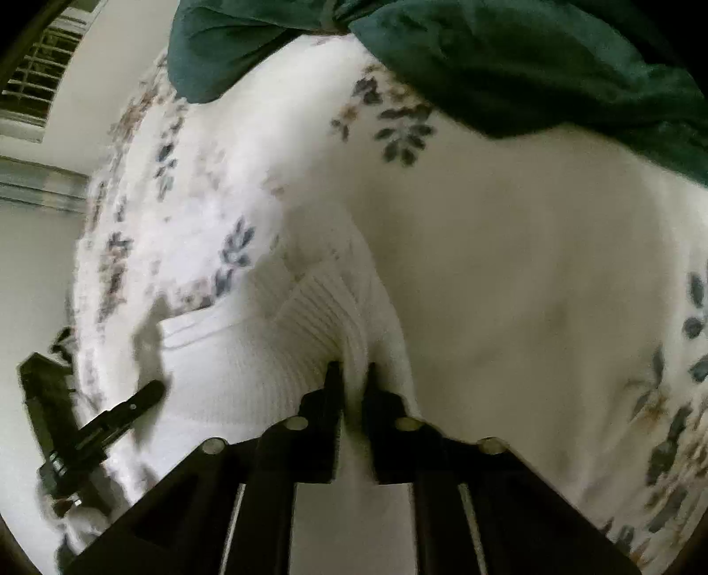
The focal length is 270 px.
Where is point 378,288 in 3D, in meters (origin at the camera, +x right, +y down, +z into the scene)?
(0.013, -0.004, 0.137)

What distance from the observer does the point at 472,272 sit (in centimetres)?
12.6

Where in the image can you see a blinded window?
(31,79)

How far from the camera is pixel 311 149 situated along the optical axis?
0.550 feet

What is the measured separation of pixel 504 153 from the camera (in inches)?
4.60

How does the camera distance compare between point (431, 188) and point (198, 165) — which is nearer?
point (431, 188)

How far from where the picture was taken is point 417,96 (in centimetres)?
13.5

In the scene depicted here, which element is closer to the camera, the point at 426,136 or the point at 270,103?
the point at 426,136

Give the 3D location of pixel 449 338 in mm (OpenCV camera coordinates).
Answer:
(49, 21, 129)

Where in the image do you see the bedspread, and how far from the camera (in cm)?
(531, 265), 11.3 cm

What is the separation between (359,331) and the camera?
127mm

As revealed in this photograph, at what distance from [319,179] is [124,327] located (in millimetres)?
377

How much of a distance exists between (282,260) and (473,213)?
117 mm

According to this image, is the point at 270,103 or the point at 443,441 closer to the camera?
the point at 443,441

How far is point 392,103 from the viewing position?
0.143m

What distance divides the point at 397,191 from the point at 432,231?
0.031 m

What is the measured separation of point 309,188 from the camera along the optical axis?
16.6 cm

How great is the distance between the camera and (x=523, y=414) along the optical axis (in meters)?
0.111
